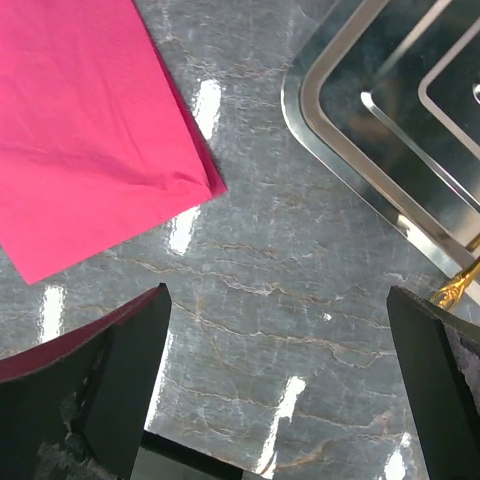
**Question:** Given the gripper's current pointing direction, how far ahead of the fingertips is the pink sheet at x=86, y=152?
A) 0.146 m
B) 0.102 m
**Answer:** A)

**Question:** The pink sheet sits on which side of the fingers, left or right?
A) left
B) right
**Answer:** A)

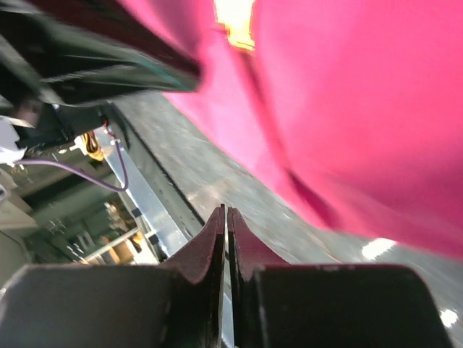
**Question:** The pink sheet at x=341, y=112 sits on which side of the fingers, left or right?
A) left
B) right
**Answer:** B)

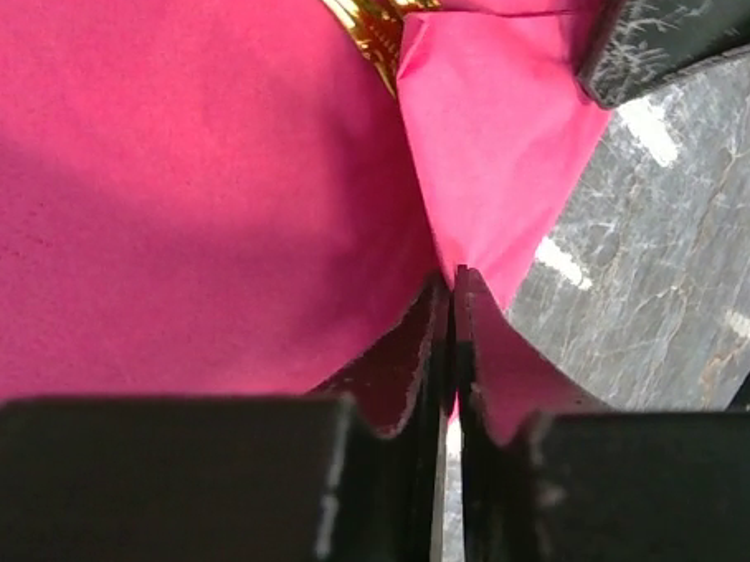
**Question:** The pink sheet at x=175, y=200 sits on which side of the fingers, left or right?
A) left
B) right
**Answer:** A)

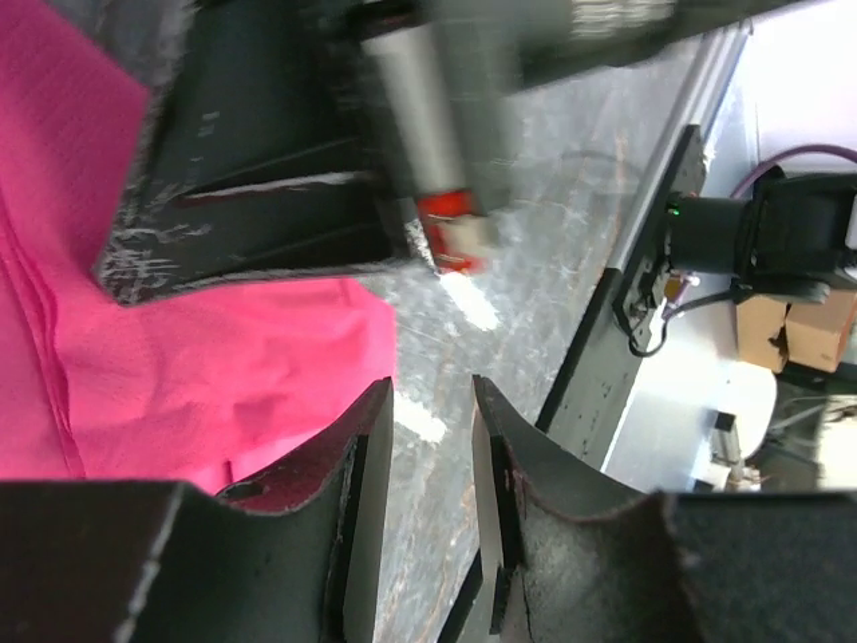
**Question:** The pink sheet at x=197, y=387 sits on which side of the fingers, left or right?
A) right
B) left
**Answer:** B)

